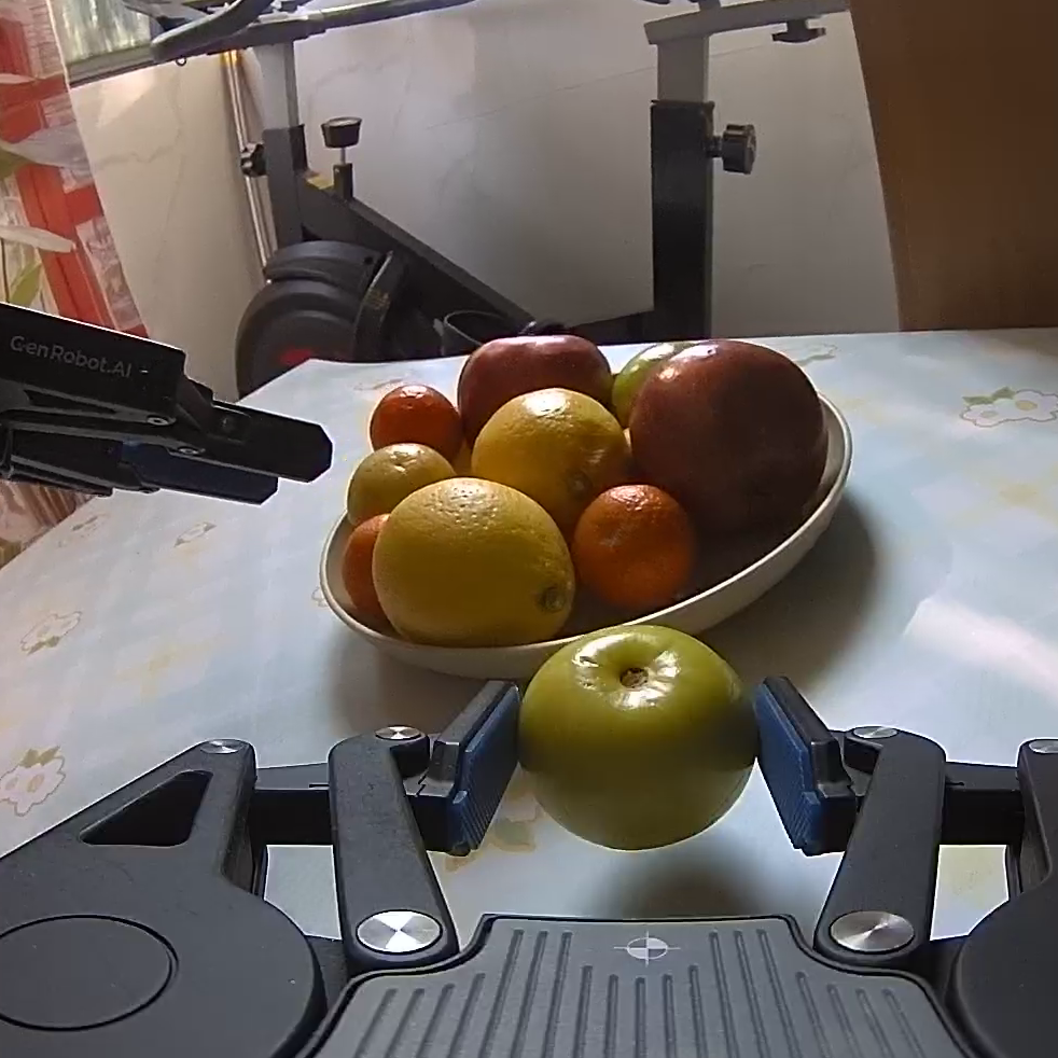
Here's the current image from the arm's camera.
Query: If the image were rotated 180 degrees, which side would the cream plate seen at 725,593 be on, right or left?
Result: Left.
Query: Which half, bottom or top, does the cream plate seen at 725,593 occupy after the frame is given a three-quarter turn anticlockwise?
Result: Bottom.
